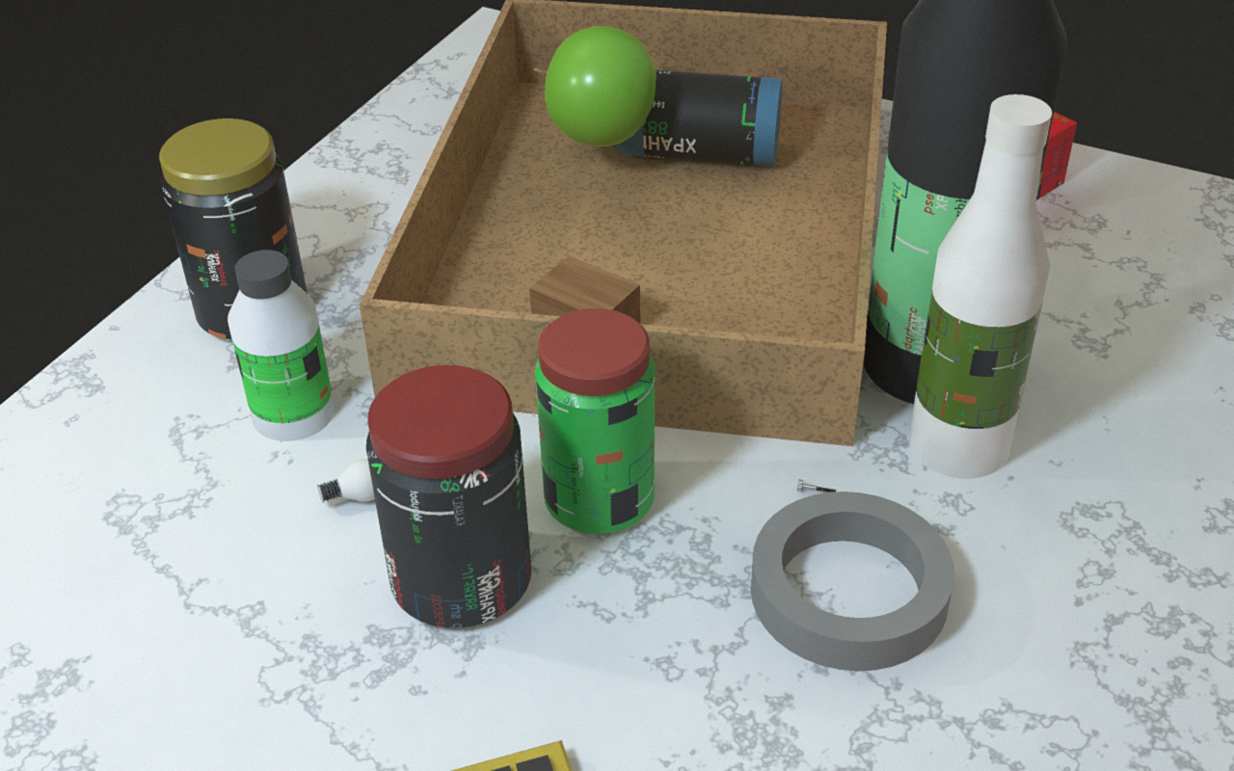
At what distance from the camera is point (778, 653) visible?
78.2cm

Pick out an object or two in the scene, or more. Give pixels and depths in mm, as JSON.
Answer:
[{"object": "bottle", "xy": [985, 304], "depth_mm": 792}]

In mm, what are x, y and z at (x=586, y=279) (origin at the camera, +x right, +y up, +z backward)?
(-20, 69, -957)

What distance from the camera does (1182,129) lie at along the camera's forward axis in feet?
8.329

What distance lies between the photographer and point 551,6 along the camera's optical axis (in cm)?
117.8

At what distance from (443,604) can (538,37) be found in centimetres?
57.7

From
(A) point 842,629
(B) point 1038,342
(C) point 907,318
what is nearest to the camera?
(A) point 842,629

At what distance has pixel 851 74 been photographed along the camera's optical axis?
1173 mm

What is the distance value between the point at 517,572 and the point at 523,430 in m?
0.144

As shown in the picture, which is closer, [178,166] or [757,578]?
[757,578]

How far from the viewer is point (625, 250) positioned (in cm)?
104.9

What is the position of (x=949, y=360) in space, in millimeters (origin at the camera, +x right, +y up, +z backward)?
(185, 14, -828)

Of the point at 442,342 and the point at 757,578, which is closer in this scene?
the point at 757,578

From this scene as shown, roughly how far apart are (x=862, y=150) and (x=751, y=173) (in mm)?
92

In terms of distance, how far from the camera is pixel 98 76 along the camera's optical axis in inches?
107.77

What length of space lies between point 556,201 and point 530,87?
16.9 cm

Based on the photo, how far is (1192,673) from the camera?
76.8cm

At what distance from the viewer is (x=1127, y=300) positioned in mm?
1002
